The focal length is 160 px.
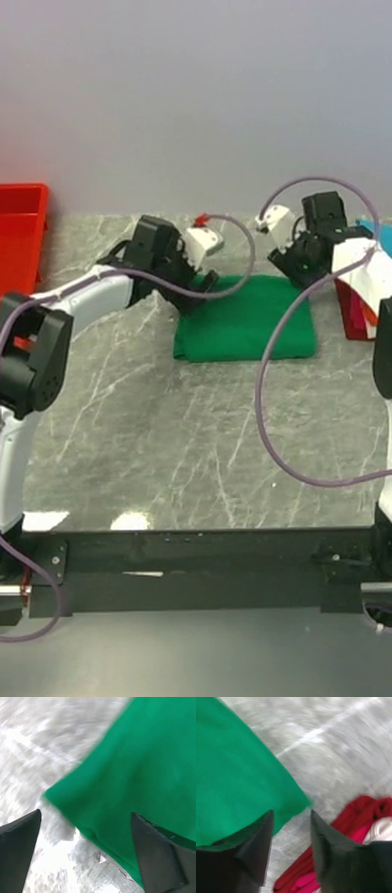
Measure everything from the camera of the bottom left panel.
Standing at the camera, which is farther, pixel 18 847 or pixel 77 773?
pixel 77 773

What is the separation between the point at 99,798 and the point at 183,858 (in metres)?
0.125

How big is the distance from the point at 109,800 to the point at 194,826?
97 millimetres

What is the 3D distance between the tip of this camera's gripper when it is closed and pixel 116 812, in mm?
47

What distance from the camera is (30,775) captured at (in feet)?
0.646

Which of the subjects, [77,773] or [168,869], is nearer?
[168,869]

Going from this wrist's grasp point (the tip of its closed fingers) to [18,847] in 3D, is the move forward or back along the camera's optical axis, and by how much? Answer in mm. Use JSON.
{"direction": "back", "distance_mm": 46}

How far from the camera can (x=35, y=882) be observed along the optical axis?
195 millimetres

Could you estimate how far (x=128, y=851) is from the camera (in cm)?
17.9

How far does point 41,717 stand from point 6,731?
1.96 inches

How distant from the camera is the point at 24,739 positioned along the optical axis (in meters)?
0.198

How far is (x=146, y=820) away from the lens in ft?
0.392

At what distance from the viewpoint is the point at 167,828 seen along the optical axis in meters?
0.177

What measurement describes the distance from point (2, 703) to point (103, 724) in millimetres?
136

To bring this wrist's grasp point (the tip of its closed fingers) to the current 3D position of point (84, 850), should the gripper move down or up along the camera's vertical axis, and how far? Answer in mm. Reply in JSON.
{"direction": "down", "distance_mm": 47}

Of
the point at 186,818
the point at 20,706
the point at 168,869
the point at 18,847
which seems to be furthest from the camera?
the point at 20,706

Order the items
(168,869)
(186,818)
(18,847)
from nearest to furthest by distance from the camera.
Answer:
(168,869)
(18,847)
(186,818)

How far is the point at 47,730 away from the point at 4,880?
16.9 centimetres

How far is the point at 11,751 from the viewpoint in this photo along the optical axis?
0.199 m

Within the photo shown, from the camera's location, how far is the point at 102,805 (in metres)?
0.184

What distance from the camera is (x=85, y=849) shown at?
19.1 cm

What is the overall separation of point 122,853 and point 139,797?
66 millimetres

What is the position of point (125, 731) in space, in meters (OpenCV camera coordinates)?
(0.032, -0.072, 0.183)

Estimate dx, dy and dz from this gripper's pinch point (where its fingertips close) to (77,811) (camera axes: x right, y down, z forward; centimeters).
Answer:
(-1.2, 0.0, 3.7)

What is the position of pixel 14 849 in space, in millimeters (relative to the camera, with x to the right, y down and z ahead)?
(-52, 34, 97)

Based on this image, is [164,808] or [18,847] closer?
[18,847]

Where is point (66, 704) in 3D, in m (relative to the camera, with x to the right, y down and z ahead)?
(-0.040, -0.112, 0.195)
